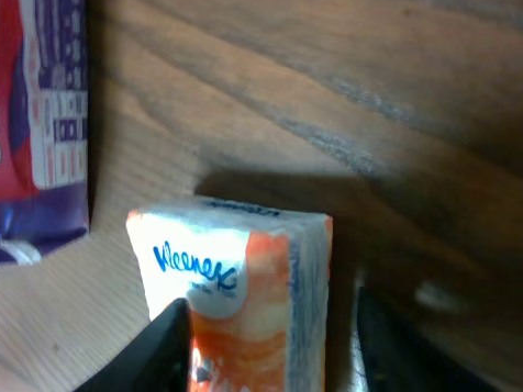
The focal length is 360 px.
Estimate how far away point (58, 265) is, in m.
0.172
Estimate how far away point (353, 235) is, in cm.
9.4
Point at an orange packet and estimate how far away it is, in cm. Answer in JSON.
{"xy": [232, 255], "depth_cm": 8.0}
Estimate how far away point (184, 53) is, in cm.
11.1
